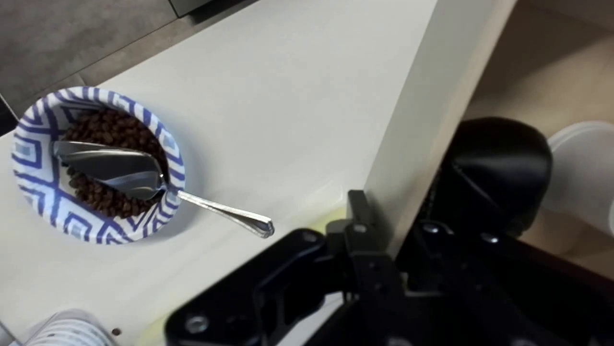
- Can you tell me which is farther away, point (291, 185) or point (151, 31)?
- Point (151, 31)
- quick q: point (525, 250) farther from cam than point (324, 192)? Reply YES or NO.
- NO
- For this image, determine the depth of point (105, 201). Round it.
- About 35 centimeters
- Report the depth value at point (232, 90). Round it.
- About 34 centimeters
